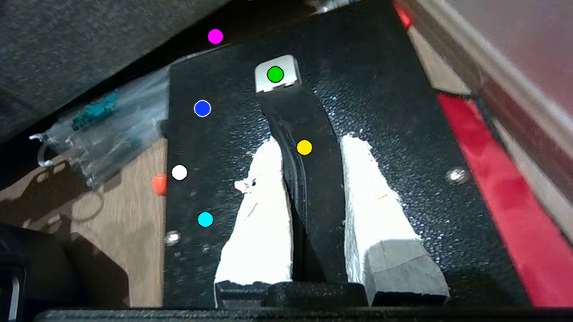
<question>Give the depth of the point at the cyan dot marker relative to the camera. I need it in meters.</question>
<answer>The point at the cyan dot marker sits about 0.127 m away.</answer>
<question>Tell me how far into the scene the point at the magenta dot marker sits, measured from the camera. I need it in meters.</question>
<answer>I'd estimate 0.555 m.</answer>
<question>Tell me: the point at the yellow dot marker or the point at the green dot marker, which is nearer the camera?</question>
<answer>The point at the yellow dot marker is nearer.</answer>
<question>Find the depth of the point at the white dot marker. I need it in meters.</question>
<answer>I'd estimate 0.141 m.</answer>
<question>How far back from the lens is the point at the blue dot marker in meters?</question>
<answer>0.152 m or so.</answer>
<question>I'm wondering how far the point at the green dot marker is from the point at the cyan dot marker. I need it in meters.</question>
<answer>roughly 0.075 m</answer>
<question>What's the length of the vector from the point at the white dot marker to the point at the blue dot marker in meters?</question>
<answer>Around 0.036 m, point to point.</answer>
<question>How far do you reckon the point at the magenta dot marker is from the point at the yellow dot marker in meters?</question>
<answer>It comes to 0.519 m.</answer>
